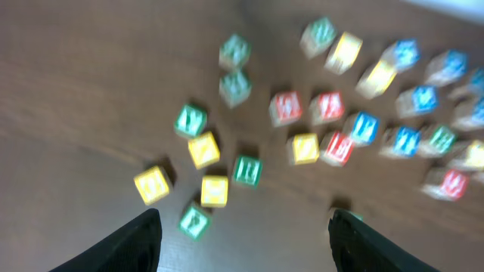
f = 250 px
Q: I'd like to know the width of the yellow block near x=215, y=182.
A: 30 mm
